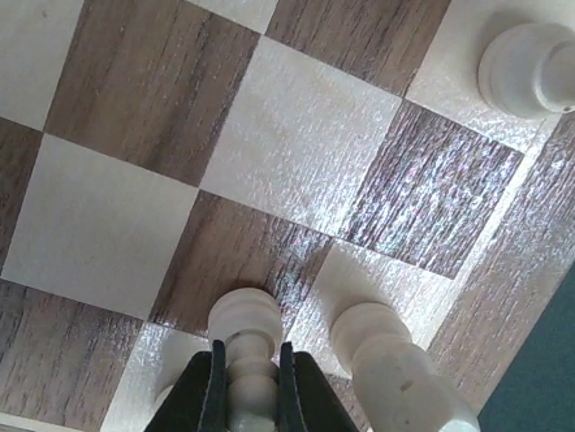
**Find the distance between the pawn near (246, 315) and the camera. Use metres.**
approximately 0.098m

**From where this photo was taken, how far away is the spot at pixel (359, 78) in metres?**
approximately 0.096m

**Tell me how far into the scene the spot at pixel (416, 394) sits, measured from the camera. Use metres.**
approximately 0.088m

**the depth at the spot at pixel (91, 283) in metres?**
approximately 0.099m

**For this image, determine the depth of the spot at pixel (121, 328). Use metres.**
approximately 0.104m

